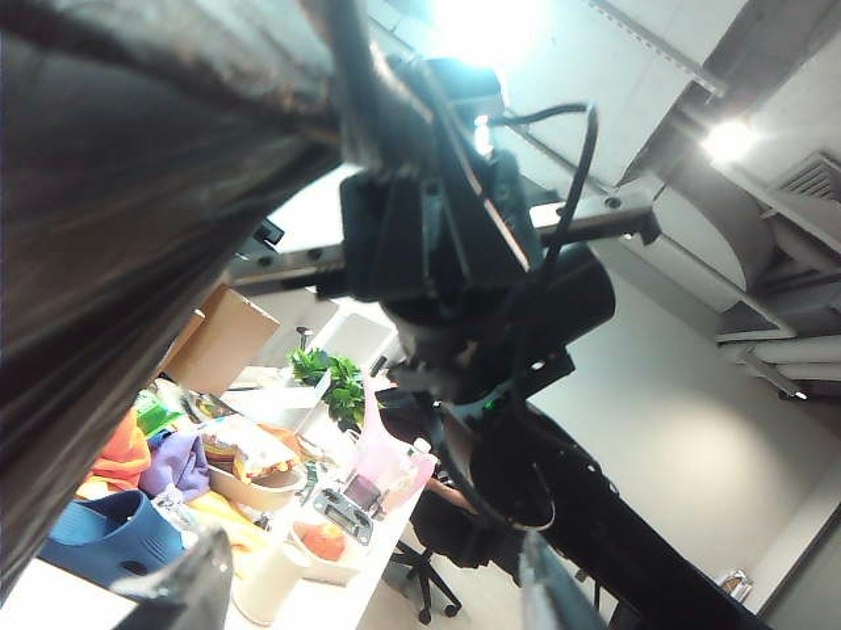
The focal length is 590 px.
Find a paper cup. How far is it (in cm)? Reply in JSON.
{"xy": [260, 593], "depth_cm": 84.4}
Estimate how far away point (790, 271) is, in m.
4.038
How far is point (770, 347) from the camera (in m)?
4.201
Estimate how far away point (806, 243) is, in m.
3.682
